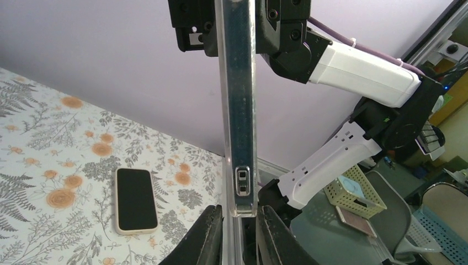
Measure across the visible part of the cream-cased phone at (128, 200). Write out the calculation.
True size ≈ 7.5 cm
Edge pixels: (114, 201), (154, 200)
Size in pixels = √((154 - 114)² + (201 - 200)²) = 40 px
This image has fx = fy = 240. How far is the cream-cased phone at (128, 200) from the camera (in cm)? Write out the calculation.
Depth = focal length · true size / size in pixels = 240 · 7.5 / 40 = 45.0 cm
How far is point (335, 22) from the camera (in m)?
0.61
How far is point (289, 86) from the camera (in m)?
0.71
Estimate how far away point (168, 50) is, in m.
0.63
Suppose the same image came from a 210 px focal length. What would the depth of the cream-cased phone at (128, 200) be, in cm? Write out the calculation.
Depth = focal length · true size / size in pixels = 210 · 7.5 / 40 = 39.4 cm
